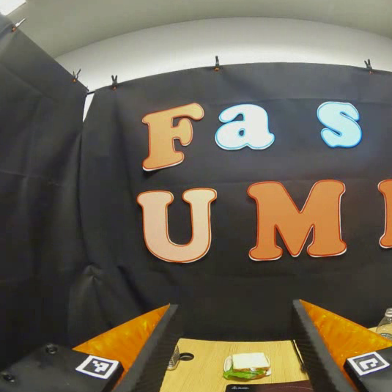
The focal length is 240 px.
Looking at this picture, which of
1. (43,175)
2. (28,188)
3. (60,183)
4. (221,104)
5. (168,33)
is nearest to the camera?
(28,188)

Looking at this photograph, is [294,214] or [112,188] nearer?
[294,214]

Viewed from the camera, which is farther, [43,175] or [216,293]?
[216,293]

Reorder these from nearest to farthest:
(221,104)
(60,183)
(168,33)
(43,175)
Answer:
(43,175) → (60,183) → (221,104) → (168,33)

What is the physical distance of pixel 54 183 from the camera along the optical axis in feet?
2.660

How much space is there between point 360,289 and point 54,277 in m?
1.194

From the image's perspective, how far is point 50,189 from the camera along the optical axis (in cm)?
78.5

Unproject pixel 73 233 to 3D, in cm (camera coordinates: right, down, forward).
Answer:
(-51.8, 17.1, 87.7)

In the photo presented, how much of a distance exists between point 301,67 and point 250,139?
538 mm

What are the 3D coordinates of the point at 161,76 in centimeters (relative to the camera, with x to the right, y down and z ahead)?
(-20.3, -71.0, 108.1)

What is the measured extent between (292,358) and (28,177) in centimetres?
112.6

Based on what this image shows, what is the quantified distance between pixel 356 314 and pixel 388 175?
68.3 cm

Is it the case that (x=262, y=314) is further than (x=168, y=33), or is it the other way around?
(x=168, y=33)

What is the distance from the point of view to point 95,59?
6.647ft

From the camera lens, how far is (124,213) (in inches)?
39.15

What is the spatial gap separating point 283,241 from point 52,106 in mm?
1131

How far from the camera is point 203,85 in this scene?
3.298 ft

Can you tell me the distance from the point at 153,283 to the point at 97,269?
0.857ft

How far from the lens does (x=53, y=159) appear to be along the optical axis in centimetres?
80.9

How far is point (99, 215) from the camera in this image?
3.233ft

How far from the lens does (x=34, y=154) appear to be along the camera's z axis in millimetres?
704

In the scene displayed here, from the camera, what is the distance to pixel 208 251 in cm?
87.2

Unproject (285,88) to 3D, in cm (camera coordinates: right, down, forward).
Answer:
(38.3, -55.6, 89.5)
